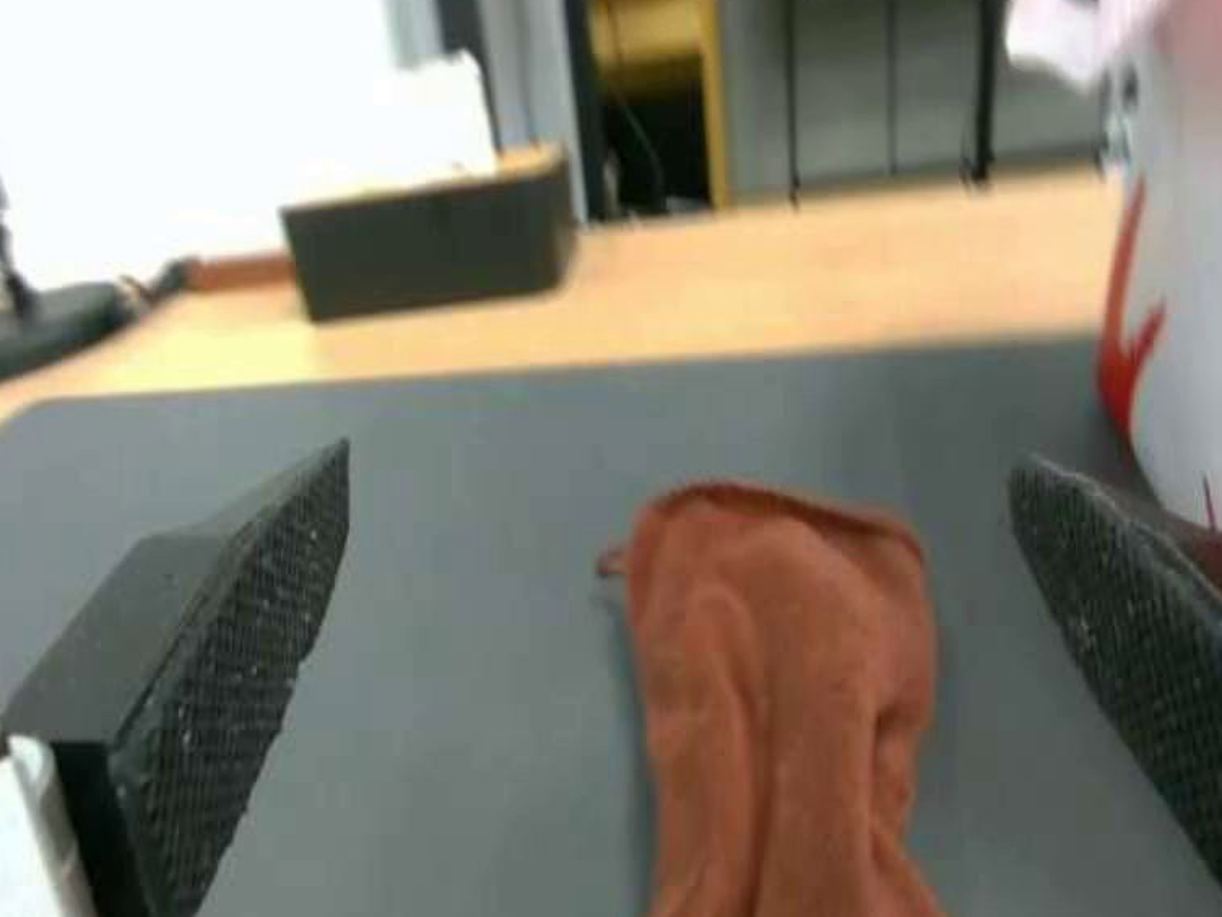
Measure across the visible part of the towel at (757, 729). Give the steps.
Actual span ≈ 8.9 cm
Opposite edges: (645, 735), (929, 722)
Span in pixels = sqrt((929 - 645)^2 + (735 - 722)^2) = 284 px
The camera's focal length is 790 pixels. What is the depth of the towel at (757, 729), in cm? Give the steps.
Depth = focal length * actual span / span in pixels = 790 * 8.9 / 284 = 24.8 cm
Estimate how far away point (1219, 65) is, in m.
0.229
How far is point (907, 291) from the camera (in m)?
0.525
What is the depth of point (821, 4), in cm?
252.3
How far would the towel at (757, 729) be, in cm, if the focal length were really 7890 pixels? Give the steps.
Depth = focal length * actual span / span in pixels = 7890 * 8.9 / 284 = 247.3 cm
